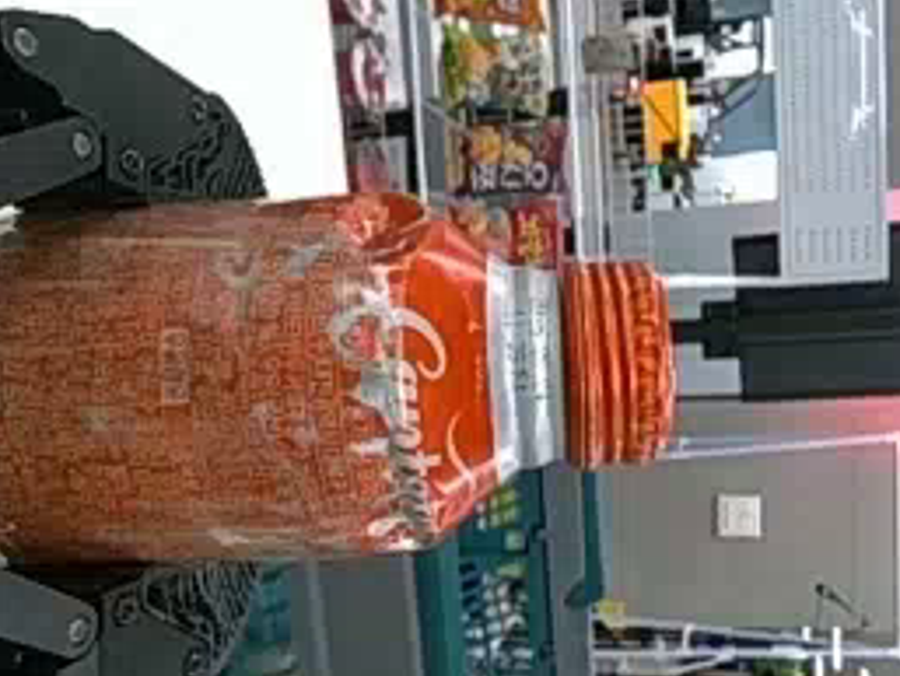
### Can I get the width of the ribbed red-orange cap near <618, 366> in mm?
Best guess: 19 mm.

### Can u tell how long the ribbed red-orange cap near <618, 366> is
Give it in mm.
around 36 mm

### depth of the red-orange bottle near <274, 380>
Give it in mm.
It's about 115 mm away.

